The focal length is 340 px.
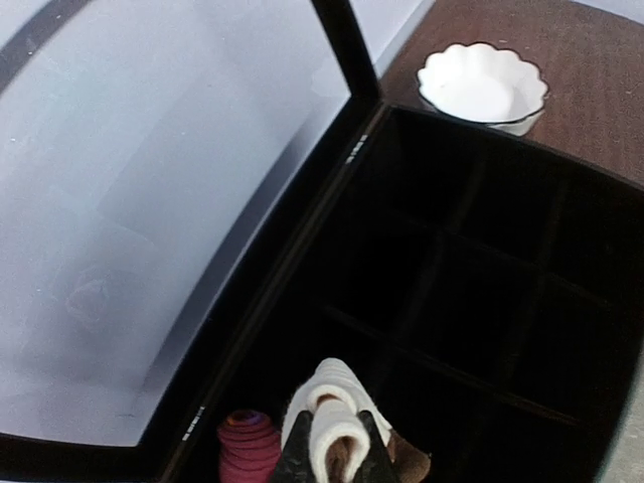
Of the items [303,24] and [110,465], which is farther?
[303,24]

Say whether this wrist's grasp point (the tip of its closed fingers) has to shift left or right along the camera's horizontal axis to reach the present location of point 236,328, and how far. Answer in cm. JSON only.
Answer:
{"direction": "left", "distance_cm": 6.3}

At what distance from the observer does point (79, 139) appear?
0.164 metres

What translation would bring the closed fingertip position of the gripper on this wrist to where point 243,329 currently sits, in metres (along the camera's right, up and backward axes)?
(-0.059, 0.002, -0.120)

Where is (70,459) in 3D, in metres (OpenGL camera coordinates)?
(-0.151, -0.121, -0.131)

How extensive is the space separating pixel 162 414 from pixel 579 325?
286mm

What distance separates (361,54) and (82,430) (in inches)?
15.34

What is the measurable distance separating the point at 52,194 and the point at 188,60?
133 mm

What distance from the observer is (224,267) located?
0.316m

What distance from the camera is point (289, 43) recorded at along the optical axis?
28.7cm

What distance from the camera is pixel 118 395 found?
0.247m

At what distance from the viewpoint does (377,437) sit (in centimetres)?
7.7

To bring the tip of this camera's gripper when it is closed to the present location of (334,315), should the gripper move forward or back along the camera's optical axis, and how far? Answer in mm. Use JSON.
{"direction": "forward", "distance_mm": 135}

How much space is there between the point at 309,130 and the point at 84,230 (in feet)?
0.833

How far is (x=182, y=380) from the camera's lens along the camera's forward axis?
0.197 m

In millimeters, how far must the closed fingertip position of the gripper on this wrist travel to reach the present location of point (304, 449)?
25

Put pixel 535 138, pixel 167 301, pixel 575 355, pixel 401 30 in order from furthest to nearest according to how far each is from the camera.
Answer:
pixel 401 30 > pixel 535 138 > pixel 167 301 > pixel 575 355

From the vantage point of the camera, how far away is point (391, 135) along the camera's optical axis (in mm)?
262

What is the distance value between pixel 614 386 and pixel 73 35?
0.405 metres

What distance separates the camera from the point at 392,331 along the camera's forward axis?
0.214 metres

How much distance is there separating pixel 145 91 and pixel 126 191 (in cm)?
7.1

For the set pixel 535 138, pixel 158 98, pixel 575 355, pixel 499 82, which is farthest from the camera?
pixel 499 82

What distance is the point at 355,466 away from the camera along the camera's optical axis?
0.066m

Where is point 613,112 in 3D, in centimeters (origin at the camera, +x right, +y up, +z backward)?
(33.1, 16.4, -27.9)

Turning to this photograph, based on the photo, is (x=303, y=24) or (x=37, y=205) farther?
(x=303, y=24)

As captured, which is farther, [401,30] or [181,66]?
[401,30]

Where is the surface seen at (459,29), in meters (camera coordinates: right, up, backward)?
(0.188, 0.326, -0.401)
